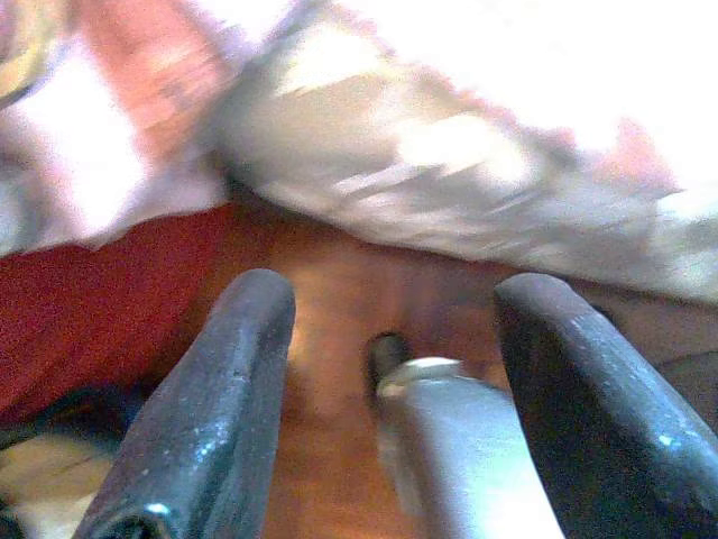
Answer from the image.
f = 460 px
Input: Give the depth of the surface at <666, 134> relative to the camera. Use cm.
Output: Roughly 23.4 cm.
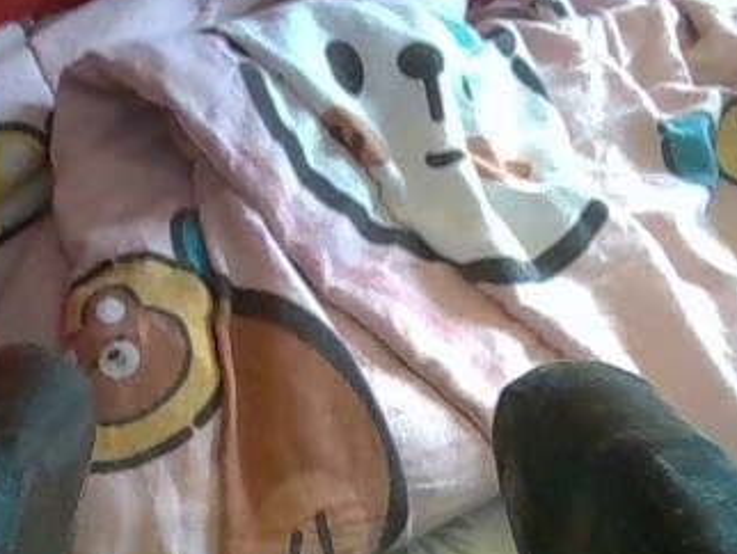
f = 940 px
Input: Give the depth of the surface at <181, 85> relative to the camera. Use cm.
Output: Roughly 33.2 cm.
